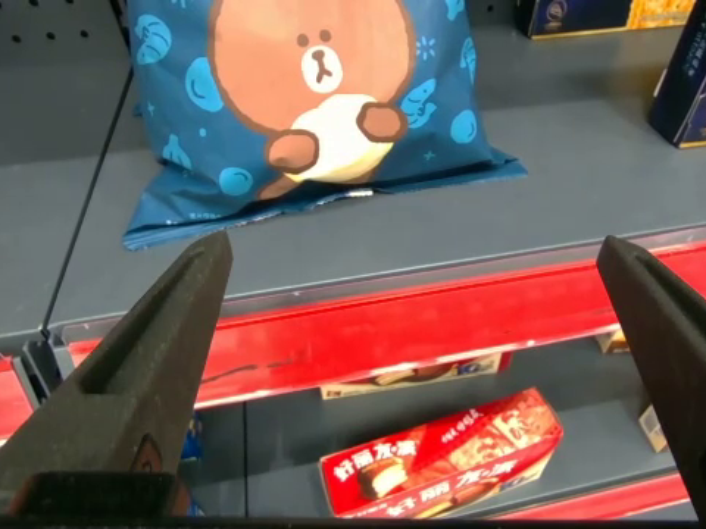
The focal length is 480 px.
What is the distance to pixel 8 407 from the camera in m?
0.22

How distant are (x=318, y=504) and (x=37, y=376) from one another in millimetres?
445

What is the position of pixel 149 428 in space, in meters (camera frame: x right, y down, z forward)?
(-0.032, 0.026, 0.079)

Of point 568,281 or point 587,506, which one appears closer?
point 568,281

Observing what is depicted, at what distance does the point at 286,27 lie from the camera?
0.21 m

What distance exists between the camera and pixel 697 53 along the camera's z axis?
10.79 inches

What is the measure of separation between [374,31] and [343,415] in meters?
0.53

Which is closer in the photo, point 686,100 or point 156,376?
point 156,376

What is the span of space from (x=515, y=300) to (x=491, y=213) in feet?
0.17

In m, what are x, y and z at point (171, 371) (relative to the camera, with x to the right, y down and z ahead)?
(-0.032, 0.019, 0.088)

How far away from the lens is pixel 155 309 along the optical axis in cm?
9.5

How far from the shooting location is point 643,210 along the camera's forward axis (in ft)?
0.83

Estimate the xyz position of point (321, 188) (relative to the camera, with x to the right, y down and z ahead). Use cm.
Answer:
(-1.7, -4.0, 25.9)

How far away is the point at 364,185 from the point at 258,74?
87mm

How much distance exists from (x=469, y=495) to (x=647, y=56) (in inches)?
18.74

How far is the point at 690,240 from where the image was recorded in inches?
9.57

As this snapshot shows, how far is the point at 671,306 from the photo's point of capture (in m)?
0.09

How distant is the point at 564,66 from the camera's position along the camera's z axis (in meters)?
0.39

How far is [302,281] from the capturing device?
22.8 centimetres

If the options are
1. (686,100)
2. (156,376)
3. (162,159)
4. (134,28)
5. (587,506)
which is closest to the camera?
(156,376)

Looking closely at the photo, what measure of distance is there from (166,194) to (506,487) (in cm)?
50.2

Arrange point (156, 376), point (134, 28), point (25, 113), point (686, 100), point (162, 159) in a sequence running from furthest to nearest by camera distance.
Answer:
1. point (25, 113)
2. point (686, 100)
3. point (162, 159)
4. point (134, 28)
5. point (156, 376)

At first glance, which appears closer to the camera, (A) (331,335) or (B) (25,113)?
(A) (331,335)
